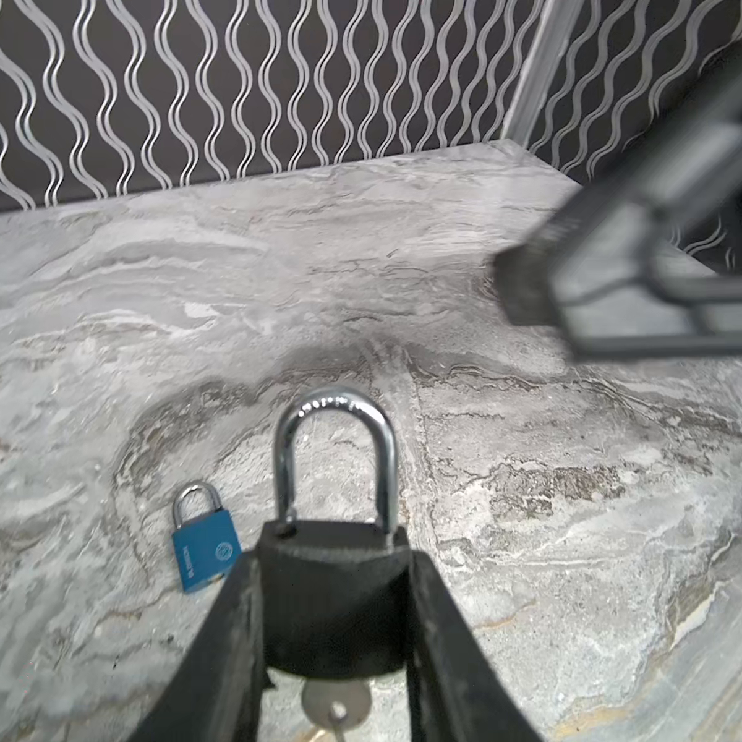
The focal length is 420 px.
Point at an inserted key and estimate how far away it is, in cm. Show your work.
Location: (334, 703)
Edges: (303, 710), (369, 711)
Apparent span = √((369 − 303)² + (711 − 710)²) = 66 px
True span ≈ 1.5 cm
Depth = focal length × true span / apparent span = 420 × 1.5 / 66 = 9.5 cm
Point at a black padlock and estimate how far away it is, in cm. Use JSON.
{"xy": [331, 597], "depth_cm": 8.4}
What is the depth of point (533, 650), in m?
0.254
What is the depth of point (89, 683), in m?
0.221
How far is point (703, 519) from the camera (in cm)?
32.1
